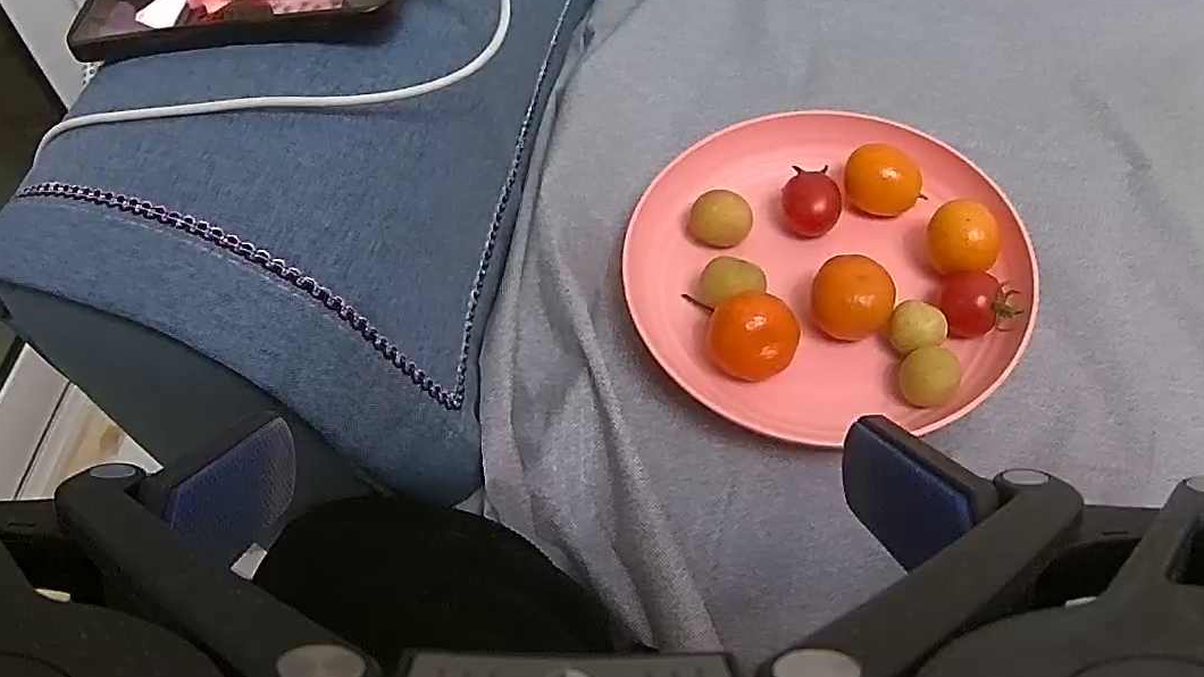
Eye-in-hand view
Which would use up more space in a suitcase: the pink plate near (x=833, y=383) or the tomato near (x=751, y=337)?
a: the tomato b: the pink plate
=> b
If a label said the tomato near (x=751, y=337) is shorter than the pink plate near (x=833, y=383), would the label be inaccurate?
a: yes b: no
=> b
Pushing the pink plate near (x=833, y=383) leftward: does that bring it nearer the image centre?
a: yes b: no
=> a
